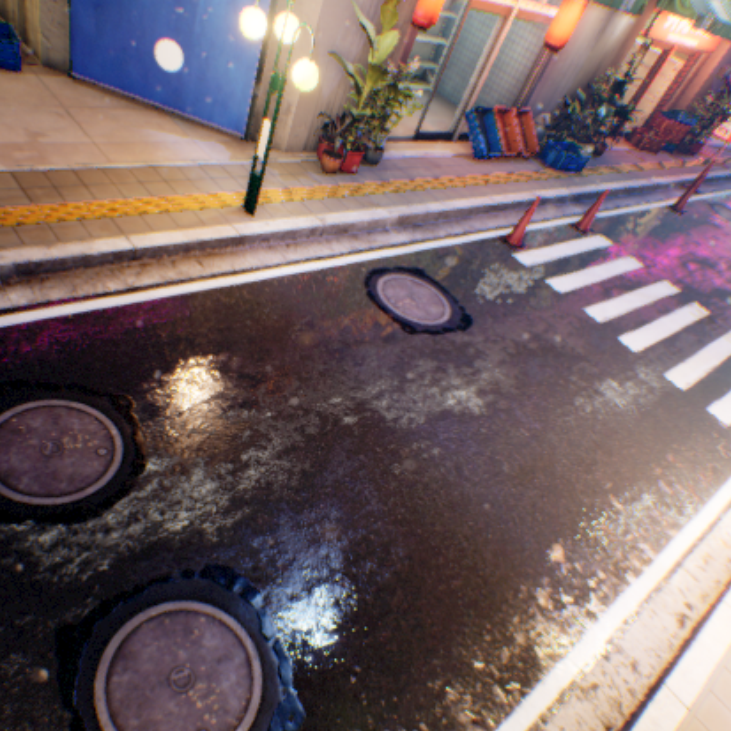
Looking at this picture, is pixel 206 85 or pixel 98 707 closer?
pixel 98 707

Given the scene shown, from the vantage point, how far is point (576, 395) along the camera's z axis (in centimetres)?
746

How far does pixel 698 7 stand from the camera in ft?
46.6

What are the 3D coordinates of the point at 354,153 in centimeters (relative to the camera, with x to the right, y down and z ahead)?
(-21, -332, 939)

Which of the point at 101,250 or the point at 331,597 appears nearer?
the point at 331,597

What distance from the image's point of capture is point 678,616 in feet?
17.3

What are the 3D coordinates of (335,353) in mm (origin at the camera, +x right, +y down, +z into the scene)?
(-356, -114, 6370)

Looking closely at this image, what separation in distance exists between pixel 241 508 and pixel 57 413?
173 centimetres

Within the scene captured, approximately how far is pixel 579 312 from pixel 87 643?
322 inches

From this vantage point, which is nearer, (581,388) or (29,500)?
(29,500)

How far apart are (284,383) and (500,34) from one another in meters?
8.98

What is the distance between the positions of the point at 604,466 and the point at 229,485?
170 inches

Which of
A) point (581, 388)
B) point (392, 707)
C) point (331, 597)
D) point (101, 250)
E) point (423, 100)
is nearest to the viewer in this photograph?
point (392, 707)

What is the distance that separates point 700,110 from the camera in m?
18.8

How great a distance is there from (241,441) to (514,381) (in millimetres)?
3716

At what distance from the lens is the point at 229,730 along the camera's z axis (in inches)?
128

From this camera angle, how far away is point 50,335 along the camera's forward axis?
508 cm

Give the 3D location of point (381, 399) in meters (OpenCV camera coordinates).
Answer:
(0.15, 0.38, 6.07)

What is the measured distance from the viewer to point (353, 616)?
412 centimetres

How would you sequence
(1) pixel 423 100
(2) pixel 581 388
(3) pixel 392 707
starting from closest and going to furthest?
(3) pixel 392 707 < (2) pixel 581 388 < (1) pixel 423 100

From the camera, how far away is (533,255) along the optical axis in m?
10.2

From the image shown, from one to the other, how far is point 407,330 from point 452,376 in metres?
0.85

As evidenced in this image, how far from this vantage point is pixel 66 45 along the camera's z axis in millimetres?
8377
